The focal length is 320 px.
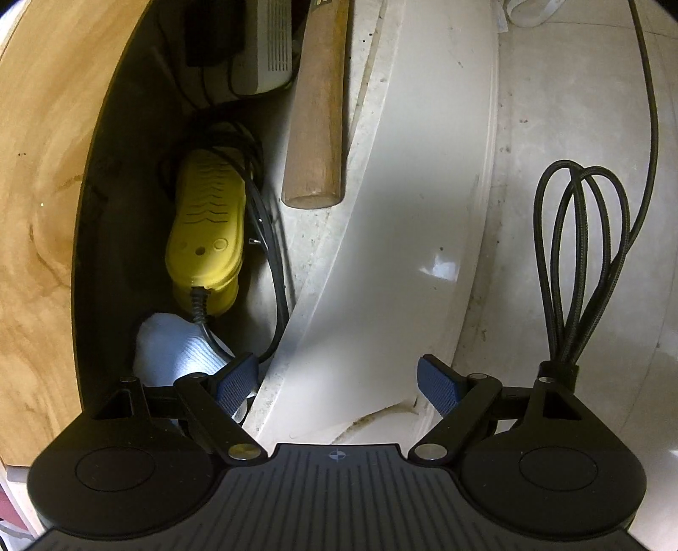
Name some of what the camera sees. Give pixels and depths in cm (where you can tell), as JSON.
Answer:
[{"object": "wooden-handled hammer", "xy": [318, 119], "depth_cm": 14.5}, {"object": "tiled floor", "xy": [564, 106], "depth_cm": 21.6}, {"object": "white sock", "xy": [178, 348], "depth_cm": 15.6}, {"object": "white router", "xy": [267, 47], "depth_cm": 17.4}, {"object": "coiled black braided cable", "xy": [581, 263]}]

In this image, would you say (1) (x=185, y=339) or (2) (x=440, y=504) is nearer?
(2) (x=440, y=504)

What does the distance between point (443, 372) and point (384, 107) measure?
132 mm

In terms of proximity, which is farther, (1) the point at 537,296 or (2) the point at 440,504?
(1) the point at 537,296

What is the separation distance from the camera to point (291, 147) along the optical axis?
154mm

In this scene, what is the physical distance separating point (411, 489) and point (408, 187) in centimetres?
15.5

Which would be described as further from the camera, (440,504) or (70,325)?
(70,325)

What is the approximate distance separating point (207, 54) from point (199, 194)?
0.108 meters

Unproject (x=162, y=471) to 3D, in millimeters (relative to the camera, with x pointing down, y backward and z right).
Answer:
(38, -49, -36)

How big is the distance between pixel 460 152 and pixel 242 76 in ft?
0.537

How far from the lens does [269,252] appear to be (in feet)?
0.600

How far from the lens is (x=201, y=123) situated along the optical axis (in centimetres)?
20.6

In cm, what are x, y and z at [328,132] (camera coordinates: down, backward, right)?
(-7.5, -14.4, -0.5)

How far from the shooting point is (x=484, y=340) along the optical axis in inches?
11.18

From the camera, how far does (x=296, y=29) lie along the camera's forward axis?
0.633ft

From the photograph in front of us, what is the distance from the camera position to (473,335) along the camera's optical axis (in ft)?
0.958

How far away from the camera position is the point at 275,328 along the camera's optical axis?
192 millimetres

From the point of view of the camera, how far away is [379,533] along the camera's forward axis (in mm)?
40
